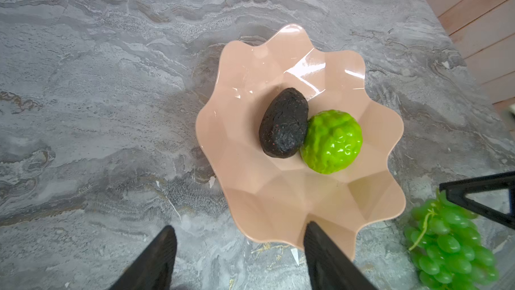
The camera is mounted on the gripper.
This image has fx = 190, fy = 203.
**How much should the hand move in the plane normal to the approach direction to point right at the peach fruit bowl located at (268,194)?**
right 3.5 cm, down 8.0 cm

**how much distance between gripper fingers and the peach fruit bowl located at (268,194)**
13.4 cm

